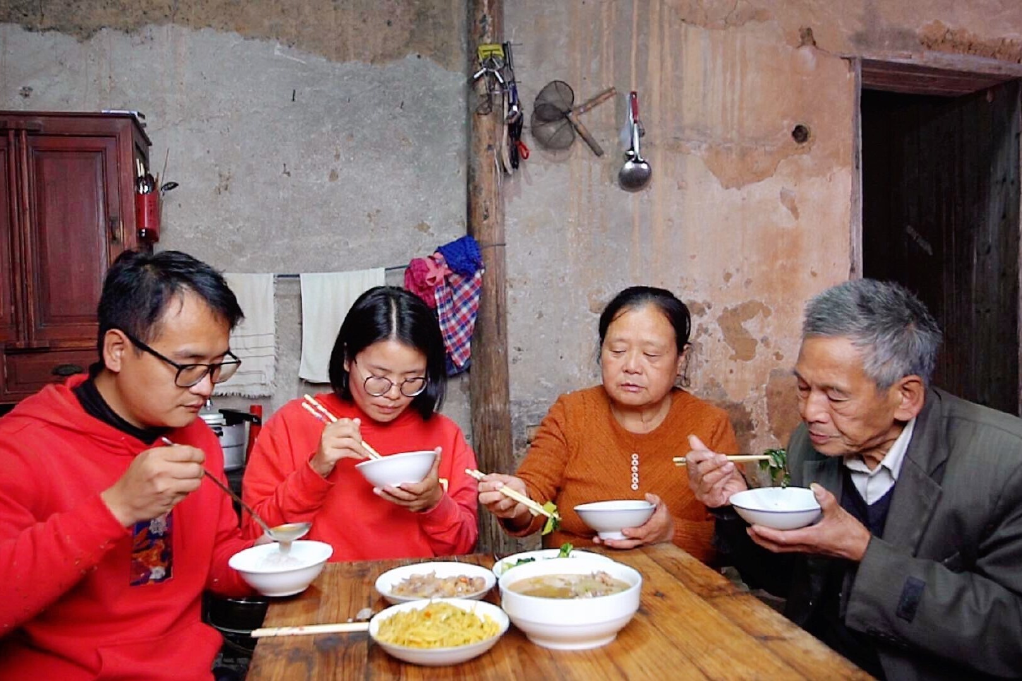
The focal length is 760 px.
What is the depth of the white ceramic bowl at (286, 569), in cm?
169.9
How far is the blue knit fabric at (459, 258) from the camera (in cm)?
407.4
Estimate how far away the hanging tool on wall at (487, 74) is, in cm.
415.6
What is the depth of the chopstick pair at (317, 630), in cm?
149.9
